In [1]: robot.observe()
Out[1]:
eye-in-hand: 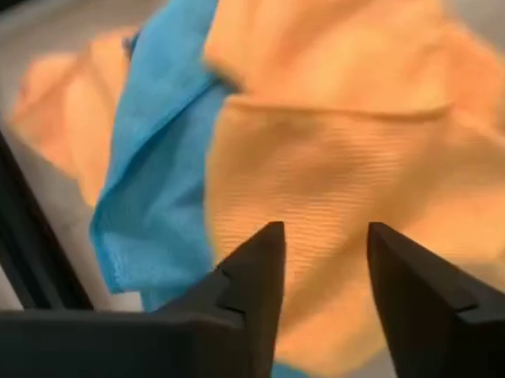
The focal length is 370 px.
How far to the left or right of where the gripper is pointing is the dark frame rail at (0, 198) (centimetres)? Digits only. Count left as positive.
17.3
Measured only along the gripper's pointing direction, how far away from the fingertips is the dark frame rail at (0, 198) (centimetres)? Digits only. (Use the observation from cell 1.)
8.5
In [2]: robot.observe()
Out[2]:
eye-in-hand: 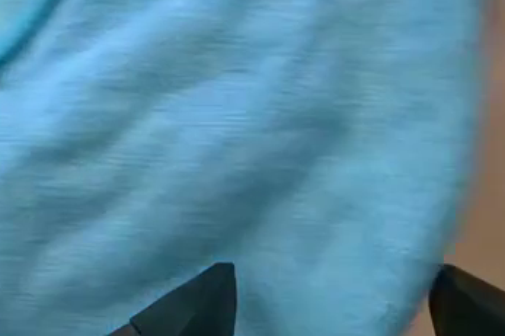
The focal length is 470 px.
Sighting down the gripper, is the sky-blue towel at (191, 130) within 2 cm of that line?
No
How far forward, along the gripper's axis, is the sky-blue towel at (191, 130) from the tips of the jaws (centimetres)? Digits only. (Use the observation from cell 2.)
2.9
